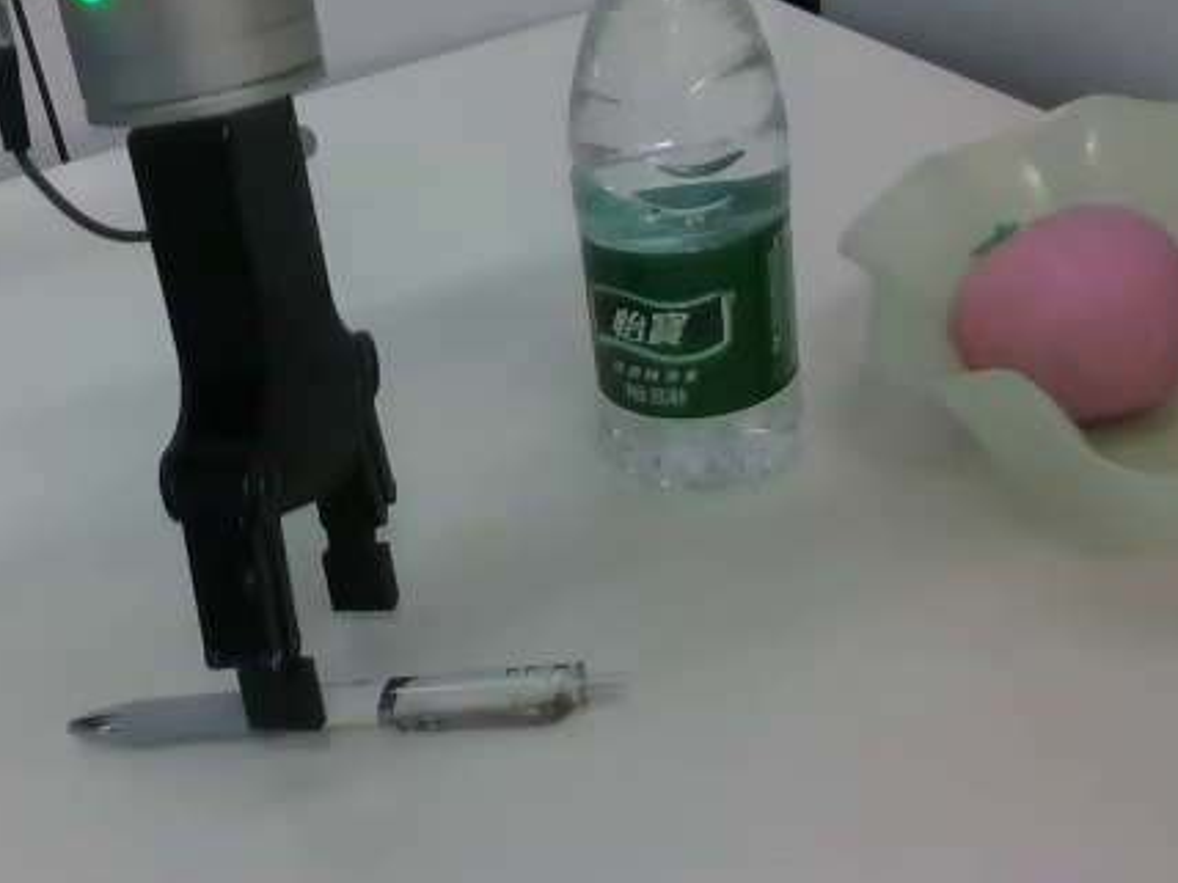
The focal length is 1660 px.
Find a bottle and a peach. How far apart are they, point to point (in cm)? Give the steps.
Bottle: at (686, 204), depth ≈ 44.3 cm
Peach: at (1074, 312), depth ≈ 45.6 cm
Gap across the image ≈ 11.1 cm
Depth gap = 45.6 − 44.3 = 1.3 cm
Straight-line distance = √(gap across the image² + depth gap²) = √(11.1² + 1.3²) = 11.2 cm
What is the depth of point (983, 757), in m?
0.387
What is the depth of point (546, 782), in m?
0.407
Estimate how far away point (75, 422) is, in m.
0.611
